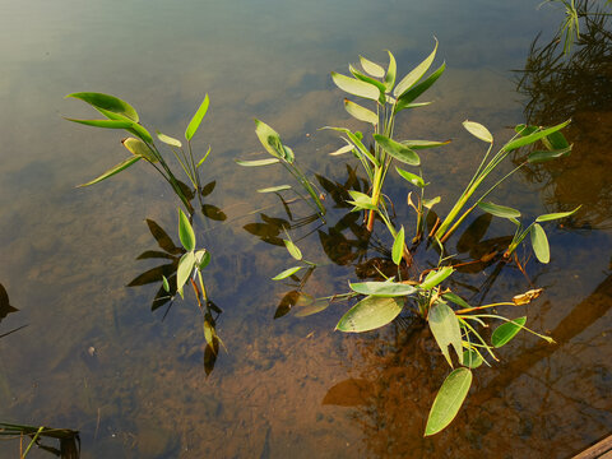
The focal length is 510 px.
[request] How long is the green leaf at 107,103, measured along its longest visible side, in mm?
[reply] 143 mm
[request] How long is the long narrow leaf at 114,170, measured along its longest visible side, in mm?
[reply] 139 mm
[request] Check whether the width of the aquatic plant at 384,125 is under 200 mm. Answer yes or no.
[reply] no
